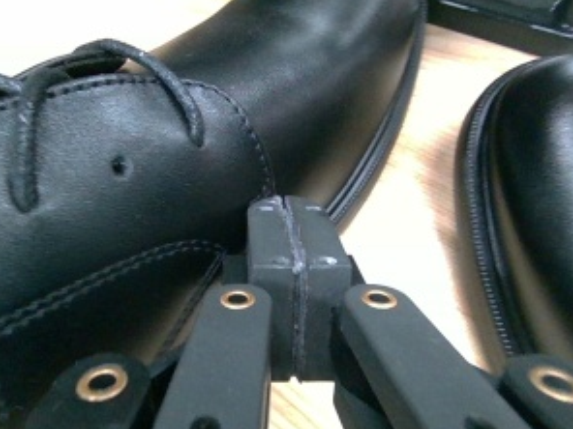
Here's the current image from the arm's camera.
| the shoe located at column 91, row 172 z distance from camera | 0.085 m |
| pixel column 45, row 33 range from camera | 0.233 m |
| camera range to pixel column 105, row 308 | 0.074 m |
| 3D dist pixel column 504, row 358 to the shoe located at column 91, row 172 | 0.130 m |
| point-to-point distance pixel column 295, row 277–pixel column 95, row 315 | 0.036 m |
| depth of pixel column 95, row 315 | 0.072 m |
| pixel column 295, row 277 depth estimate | 0.078 m |
